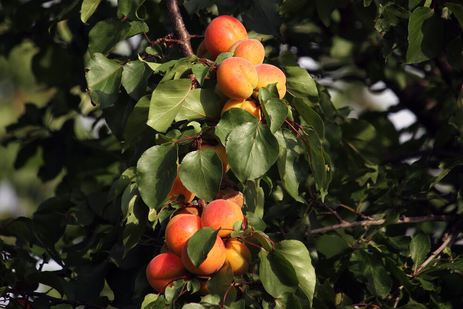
**Length of the straight line joining the serrated leaf seen at (300, 267) and the thick branch seen at (382, 221) in m? Tell me briefly.**
About 0.283 m, straight-line.

**Compare the depth of the spot at (234, 69) and the thick branch seen at (382, 221); which is closer to the camera? Tell me briefly.**
The spot at (234, 69) is the nearer one.

**Which object lies further away from the lens, the cluster of apricot seen at (215, 257) or the spot at (82, 161)? Tell me briefly.**
The spot at (82, 161), I'd say.

**I'd like the distance from the camera to the serrated leaf seen at (300, 267). [m] Tell me briefly.**
Maybe 0.753 m.

**Looking at this photo, what's the depth of the red-blushed apricot seen at (221, 216) in m? Tell me briefly.**
The depth is 0.745 m.

**camera to the spot at (318, 159) distance pls
[m] Tell me briefly.**
0.775 m.

